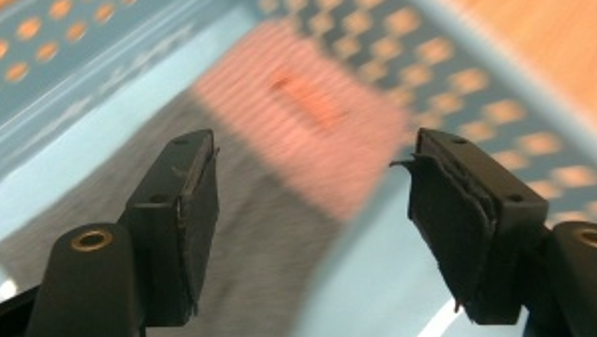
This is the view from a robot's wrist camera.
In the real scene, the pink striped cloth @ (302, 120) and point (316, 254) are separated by 54 millimeters, point to point.
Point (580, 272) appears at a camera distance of 63 millimeters.
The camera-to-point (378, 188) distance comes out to 203 millimeters.
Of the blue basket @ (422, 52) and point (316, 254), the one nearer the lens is the blue basket @ (422, 52).
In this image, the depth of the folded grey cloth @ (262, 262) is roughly 171 millimeters.
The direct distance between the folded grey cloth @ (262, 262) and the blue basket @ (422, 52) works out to 98 millimeters.
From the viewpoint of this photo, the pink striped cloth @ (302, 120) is 174 millimeters away.
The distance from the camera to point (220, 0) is 224 millimeters.
